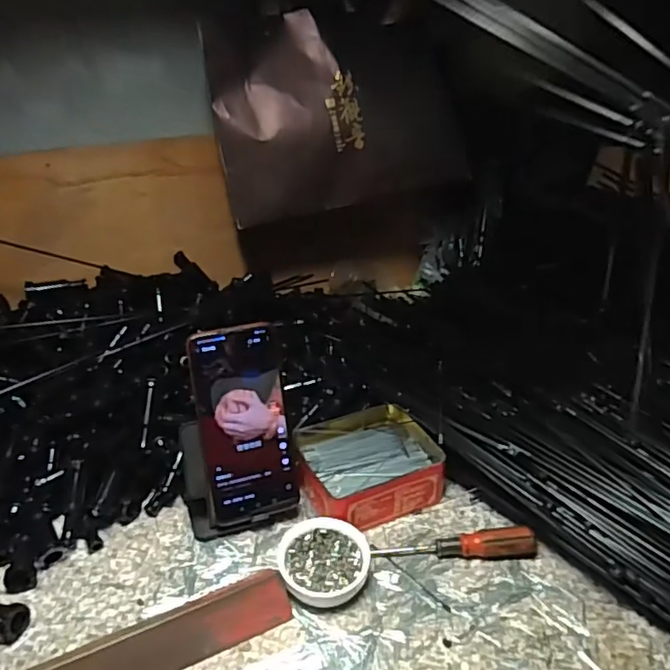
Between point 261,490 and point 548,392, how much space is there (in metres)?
0.266

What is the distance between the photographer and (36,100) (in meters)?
0.741

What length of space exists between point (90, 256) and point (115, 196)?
7.5 cm

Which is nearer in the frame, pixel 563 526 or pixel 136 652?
pixel 136 652

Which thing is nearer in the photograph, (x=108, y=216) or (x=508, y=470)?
(x=508, y=470)

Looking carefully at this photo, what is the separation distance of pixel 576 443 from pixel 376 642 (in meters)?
0.223

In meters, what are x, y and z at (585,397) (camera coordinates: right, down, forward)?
(0.212, 0.053, 0.519)

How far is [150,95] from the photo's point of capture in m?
0.846

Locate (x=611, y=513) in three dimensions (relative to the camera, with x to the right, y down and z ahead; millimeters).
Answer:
(212, 137, 472)

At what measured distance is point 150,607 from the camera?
1.539 ft

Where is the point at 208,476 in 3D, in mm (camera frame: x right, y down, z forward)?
(-109, 122, 514)

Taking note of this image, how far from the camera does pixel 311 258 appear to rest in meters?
0.853

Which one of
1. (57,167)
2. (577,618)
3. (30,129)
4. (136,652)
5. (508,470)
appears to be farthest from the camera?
(30,129)

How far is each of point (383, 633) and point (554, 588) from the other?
0.146 metres

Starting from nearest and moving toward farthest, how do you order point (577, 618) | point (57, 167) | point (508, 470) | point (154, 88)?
point (577, 618)
point (508, 470)
point (57, 167)
point (154, 88)

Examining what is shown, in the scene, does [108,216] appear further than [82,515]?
Yes

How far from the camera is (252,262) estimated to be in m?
0.776

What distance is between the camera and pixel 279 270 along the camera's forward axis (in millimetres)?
850

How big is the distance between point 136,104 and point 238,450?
1.883ft

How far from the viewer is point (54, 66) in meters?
0.751

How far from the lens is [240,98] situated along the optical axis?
0.620 m

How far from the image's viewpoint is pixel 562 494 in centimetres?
49.2

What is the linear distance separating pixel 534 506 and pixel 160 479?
33.4 centimetres
